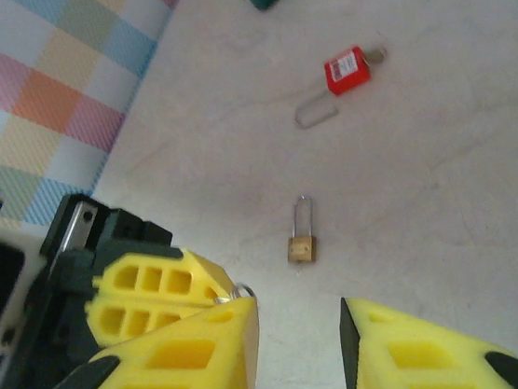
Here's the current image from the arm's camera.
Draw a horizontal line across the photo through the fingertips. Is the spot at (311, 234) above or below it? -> above
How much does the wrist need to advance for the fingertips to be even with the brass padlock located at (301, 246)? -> around 23.6 centimeters
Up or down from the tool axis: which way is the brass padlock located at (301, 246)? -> down
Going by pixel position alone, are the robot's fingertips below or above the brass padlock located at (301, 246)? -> below
